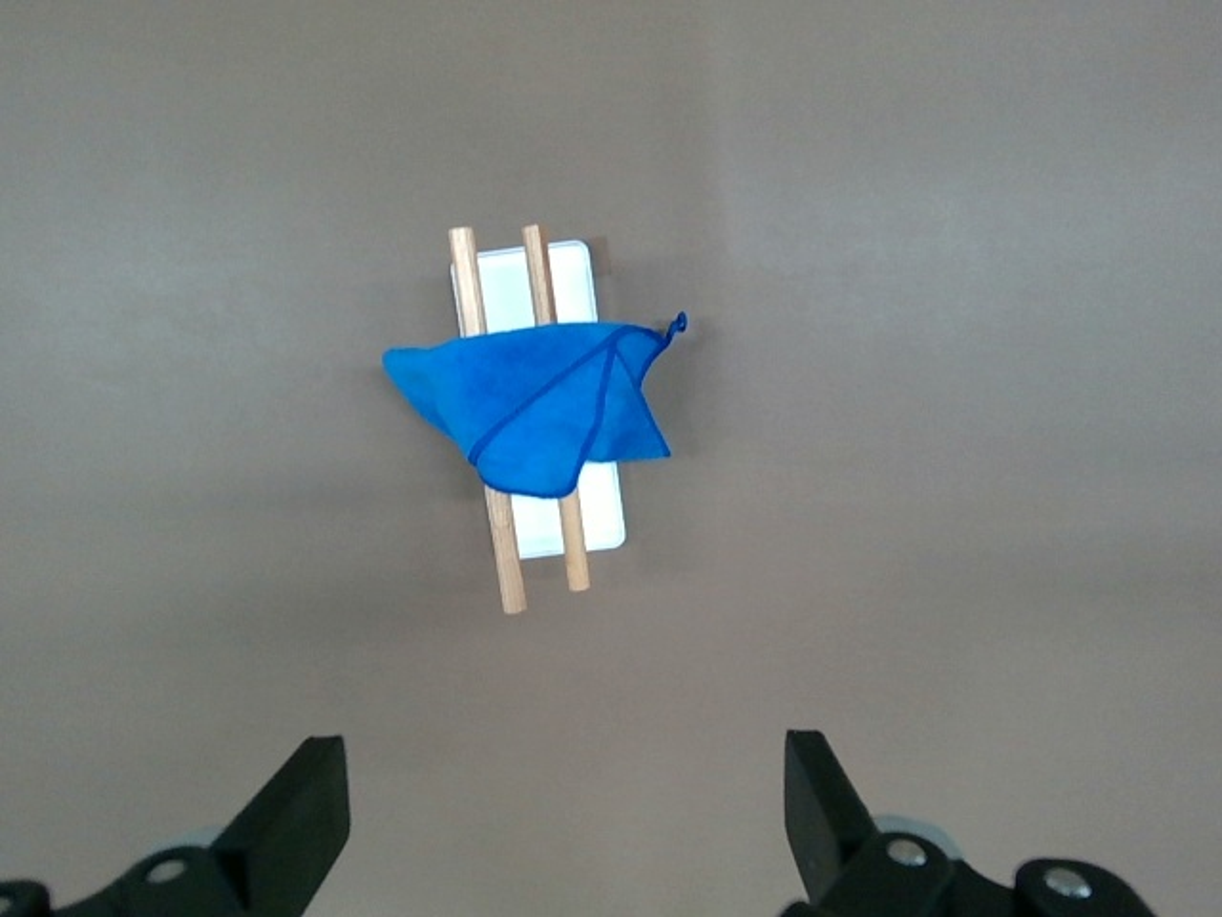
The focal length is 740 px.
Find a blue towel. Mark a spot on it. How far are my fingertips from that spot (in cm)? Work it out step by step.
Where the fingertips would meet: at (570, 746), depth ≈ 16.4 cm
Blue towel: at (537, 402), depth ≈ 44.6 cm
Forward = object depth − fingertip depth = 44.6 − 16.4 = 28.2 cm
Right of the fingertips ≈ -3.7 cm
Down from the fingertips ≈ -10.1 cm
Distance = √(forward² + right² + down²) = √(28.2² + (-3.7)² + (-10.1)²) = 30.2 cm
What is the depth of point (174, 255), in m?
0.563
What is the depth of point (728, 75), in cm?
54.1
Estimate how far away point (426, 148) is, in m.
0.551
